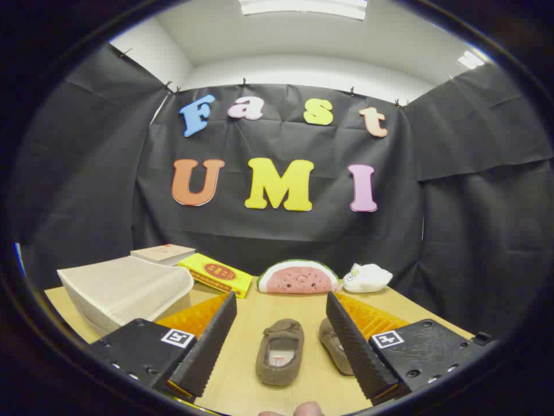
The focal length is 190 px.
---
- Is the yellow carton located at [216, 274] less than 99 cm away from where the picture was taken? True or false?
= True.
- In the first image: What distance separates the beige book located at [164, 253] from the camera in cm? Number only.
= 64.2
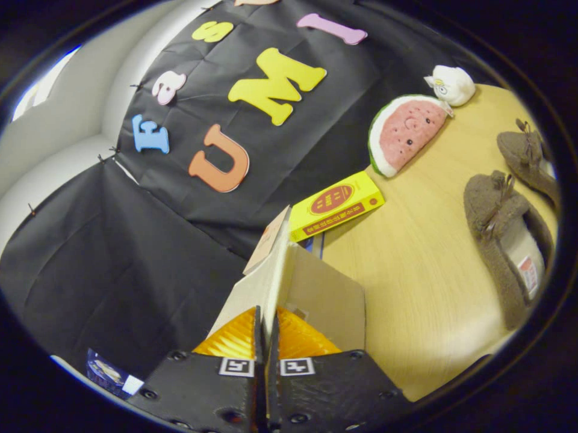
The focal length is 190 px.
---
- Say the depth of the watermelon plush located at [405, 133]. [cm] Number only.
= 36.6
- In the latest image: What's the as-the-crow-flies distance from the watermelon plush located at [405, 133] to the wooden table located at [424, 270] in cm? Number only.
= 36.3
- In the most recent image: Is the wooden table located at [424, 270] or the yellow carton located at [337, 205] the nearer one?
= wooden table
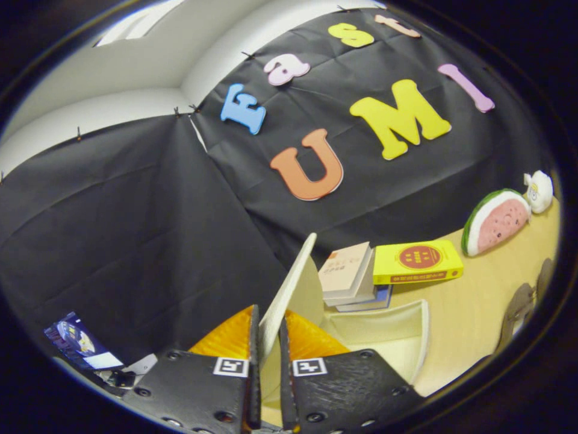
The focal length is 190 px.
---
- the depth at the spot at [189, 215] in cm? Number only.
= 83.8
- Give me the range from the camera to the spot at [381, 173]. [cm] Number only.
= 72.4
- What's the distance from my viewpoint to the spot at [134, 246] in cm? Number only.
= 60.6
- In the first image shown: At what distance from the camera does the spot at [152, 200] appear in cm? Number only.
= 94.5
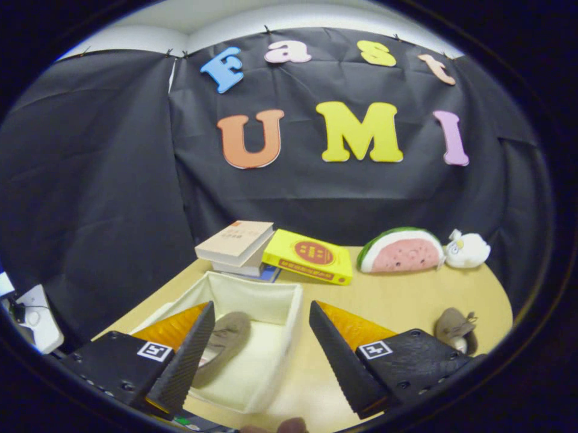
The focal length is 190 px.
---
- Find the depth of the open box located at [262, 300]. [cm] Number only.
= 33.6
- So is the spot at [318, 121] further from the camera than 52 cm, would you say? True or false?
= True.
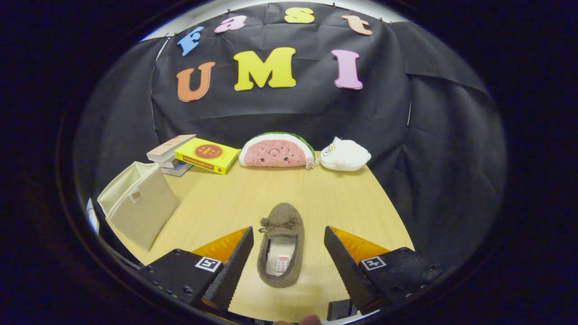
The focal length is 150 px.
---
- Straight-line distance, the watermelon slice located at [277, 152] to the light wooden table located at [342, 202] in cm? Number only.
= 31.2
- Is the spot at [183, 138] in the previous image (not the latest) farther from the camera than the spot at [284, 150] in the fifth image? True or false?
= True.
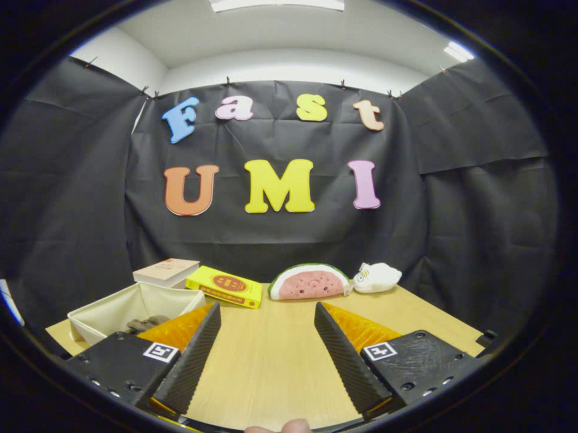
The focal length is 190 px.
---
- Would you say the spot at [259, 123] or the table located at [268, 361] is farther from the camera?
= spot at [259, 123]
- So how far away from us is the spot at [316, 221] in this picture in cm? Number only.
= 98.3
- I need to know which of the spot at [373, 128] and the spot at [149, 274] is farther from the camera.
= spot at [373, 128]
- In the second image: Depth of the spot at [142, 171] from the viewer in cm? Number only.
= 95.1
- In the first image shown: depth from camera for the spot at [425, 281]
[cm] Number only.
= 72.4
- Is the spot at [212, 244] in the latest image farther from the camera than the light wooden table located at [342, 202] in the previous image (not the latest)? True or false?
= True.
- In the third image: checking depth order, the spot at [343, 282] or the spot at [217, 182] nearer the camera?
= spot at [343, 282]
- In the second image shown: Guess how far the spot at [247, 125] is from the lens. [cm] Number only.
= 73.9
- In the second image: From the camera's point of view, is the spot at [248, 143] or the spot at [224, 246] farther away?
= spot at [224, 246]
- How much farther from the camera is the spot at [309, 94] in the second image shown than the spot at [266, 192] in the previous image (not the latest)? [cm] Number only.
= 18.0
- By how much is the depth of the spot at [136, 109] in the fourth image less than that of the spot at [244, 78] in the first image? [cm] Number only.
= 48.1
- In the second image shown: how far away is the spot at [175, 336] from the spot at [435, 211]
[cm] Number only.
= 106.7
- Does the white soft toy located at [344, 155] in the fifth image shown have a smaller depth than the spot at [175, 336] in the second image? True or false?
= True.
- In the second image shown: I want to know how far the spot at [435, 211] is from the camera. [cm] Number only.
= 26.3
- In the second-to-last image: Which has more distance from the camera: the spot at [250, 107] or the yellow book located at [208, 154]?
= spot at [250, 107]
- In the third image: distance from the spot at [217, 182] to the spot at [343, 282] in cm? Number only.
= 86.4
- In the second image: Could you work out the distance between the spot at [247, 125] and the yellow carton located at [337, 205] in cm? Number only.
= 58.2
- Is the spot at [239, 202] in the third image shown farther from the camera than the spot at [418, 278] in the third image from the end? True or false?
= True.
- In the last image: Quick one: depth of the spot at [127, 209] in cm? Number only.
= 85.9
